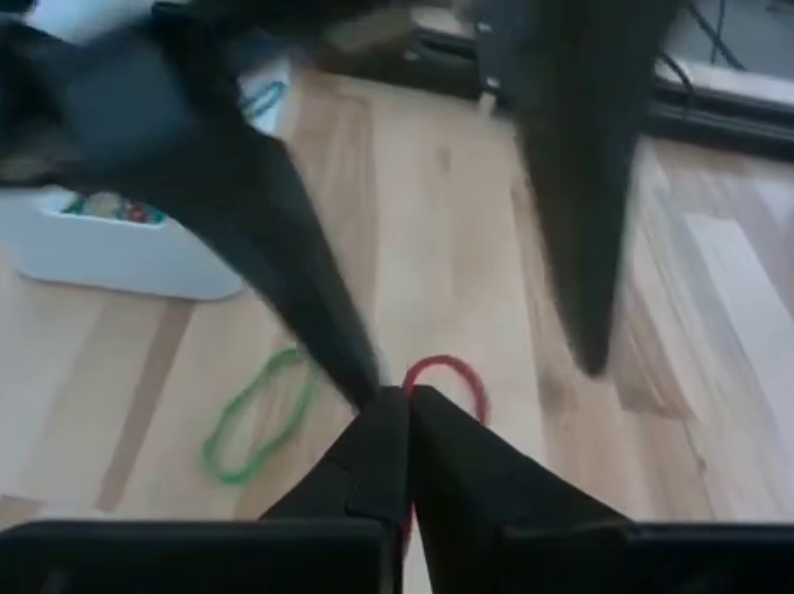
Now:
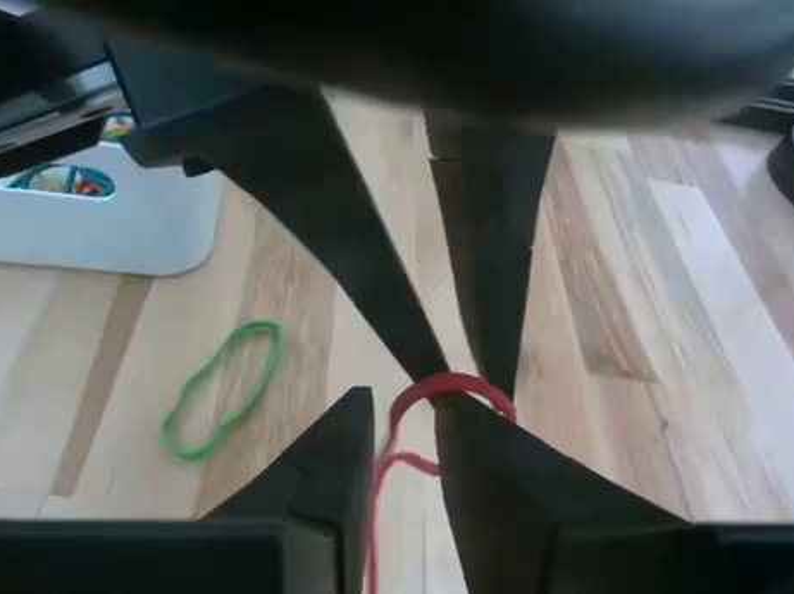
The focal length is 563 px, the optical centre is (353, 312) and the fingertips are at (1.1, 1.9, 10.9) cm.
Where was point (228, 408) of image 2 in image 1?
[265, 433]
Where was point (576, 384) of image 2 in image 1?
[609, 418]
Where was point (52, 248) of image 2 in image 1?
[100, 271]
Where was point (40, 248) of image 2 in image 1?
[93, 271]
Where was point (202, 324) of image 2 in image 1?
[243, 348]
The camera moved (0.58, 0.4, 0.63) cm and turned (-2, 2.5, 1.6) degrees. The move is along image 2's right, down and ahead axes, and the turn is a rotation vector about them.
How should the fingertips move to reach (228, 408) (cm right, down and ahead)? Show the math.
In image 1: (265, 433)
Lens distortion: small, but the parallax is too slight for a reliable depth
Estimated depth ≈ 23.9 cm
Right of the camera = (x - centre x) · depth / focal length = (228 - 353) · 23.9 / 563 = -5.3 cm
Down from the camera = (y - centre y) · depth / focal length = (408 - 312) · 23.9 / 563 = 4.1 cm
Offset = (right, down, depth) - fingertips = (-5.3, 4.1, 23.9) - (1.1, 1.9, 10.9) = (-6.4, 2.2, 13.0) cm
Between the fingers? no
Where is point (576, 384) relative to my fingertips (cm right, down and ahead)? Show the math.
In image 1: (609, 418)
Lens distortion: small
Corrected for the turn = (609, 418) rotated by (2, -2.5, -1.6) degrees = (581, 389)
Shift in x = 581 - 576 = 5 px, too small to triangulate
Estimated depth ≈ 27.8 cm
Right of the camera = (x - centre x) · depth / focal length = (576 - 353) · 27.8 / 563 = 11.0 cm
Down from the camera = (y - centre y) · depth / focal length = (384 - 312) · 27.8 / 563 = 3.6 cm
Offset = (right, down, depth) - fingertips = (11.0, 3.6, 27.8) - (1.1, 1.9, 10.9) = (9.9, 1.7, 16.9) cm
Between the fingers? no
